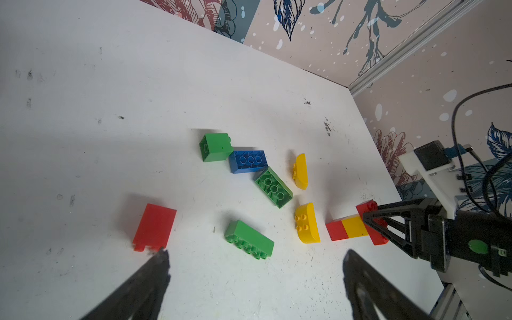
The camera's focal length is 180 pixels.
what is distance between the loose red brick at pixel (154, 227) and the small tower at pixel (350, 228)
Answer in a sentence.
The estimated distance from the small tower to the loose red brick is 32.5 cm.

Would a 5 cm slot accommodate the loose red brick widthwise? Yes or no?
yes

